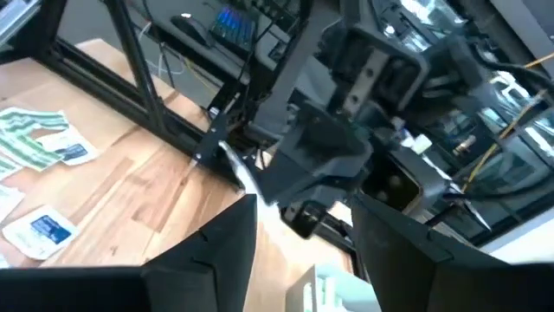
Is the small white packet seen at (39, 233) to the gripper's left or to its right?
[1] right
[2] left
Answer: 2
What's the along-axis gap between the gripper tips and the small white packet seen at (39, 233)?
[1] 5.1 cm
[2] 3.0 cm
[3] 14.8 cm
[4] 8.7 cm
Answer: 3
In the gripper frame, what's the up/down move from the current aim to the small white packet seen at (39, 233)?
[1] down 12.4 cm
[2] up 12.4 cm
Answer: 1
